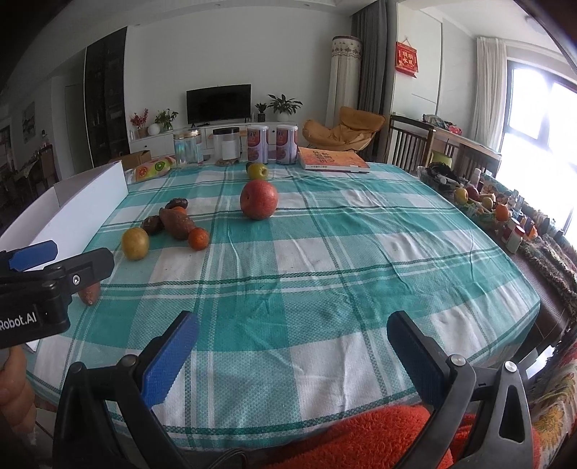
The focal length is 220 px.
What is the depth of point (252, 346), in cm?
19.6
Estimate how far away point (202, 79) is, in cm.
209.6
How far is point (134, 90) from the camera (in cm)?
186.7
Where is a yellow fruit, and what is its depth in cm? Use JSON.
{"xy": [135, 241], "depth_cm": 26.1}
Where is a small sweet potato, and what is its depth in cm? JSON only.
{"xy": [177, 223], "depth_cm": 30.7}
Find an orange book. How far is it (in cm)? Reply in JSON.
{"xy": [319, 160], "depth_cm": 61.9}
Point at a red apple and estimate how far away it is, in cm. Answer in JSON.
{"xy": [259, 196], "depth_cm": 34.1}
